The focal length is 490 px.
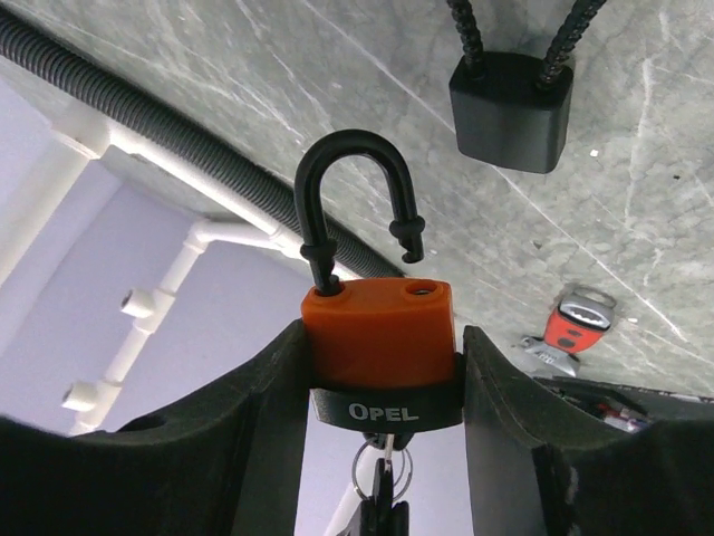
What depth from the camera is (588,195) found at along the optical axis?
184 mm

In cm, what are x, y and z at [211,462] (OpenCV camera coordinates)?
(-1.9, 2.6, 6.7)

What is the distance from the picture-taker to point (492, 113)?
0.135 metres

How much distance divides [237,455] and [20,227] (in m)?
0.346

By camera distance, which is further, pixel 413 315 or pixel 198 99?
pixel 198 99

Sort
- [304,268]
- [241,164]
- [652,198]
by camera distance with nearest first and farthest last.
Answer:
1. [652,198]
2. [241,164]
3. [304,268]

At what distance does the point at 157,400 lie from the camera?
82.5 cm

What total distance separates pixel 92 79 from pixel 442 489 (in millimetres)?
810

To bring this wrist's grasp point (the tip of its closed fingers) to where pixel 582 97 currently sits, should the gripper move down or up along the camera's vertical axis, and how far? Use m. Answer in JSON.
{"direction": "up", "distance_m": 0.069}

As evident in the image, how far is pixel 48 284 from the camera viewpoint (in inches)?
33.09

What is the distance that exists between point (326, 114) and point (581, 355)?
340 millimetres

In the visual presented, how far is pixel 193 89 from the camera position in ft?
0.959

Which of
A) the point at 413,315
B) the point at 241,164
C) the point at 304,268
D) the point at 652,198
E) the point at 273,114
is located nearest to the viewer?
the point at 413,315

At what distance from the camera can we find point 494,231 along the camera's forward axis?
0.266 metres

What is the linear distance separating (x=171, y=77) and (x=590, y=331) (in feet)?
0.972

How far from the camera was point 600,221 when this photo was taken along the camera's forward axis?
0.198 meters

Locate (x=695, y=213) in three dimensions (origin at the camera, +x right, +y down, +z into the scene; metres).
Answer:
(0.120, -0.019, 0.159)

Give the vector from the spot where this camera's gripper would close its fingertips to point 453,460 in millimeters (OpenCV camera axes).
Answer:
(166, 333, 720)

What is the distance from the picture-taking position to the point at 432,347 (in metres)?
0.130

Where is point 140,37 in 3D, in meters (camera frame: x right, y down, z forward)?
(-0.111, -0.119, 0.261)

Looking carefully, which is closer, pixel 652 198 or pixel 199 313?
pixel 652 198

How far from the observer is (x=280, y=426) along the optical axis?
0.330 feet

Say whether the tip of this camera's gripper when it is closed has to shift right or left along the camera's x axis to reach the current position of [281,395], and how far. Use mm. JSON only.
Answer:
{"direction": "left", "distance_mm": 26}

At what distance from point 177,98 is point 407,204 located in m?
0.245

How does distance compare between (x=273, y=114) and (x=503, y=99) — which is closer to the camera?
(x=503, y=99)

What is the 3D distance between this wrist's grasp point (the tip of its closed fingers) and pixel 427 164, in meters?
0.107

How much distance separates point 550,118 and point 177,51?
0.663 ft
